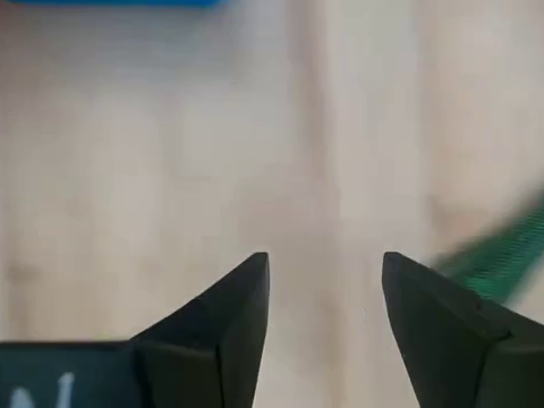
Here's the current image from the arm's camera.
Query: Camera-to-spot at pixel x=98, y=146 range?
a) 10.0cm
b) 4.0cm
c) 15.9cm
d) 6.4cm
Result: c
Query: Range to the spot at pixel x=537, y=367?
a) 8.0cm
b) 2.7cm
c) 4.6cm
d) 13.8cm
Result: c
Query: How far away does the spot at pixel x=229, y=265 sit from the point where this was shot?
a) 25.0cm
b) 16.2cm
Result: b
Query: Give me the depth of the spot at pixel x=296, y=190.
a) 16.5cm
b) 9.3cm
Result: a
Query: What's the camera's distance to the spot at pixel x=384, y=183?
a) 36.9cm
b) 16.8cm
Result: b
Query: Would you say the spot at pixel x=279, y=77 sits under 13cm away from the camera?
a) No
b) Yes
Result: a
